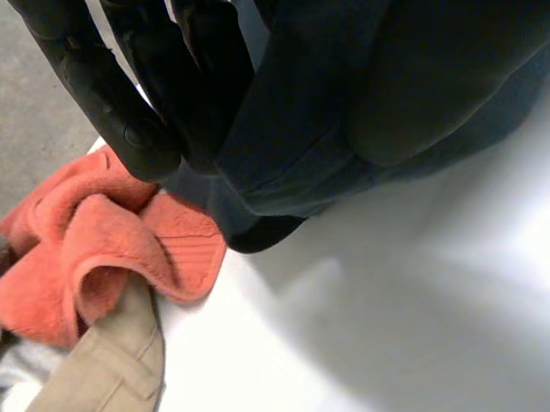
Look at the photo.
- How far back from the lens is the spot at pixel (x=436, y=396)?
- About 7.8 inches.
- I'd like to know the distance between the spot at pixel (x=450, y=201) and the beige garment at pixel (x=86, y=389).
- About 9.1 inches apart.
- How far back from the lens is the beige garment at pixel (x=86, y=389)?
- Approximately 10.6 inches.
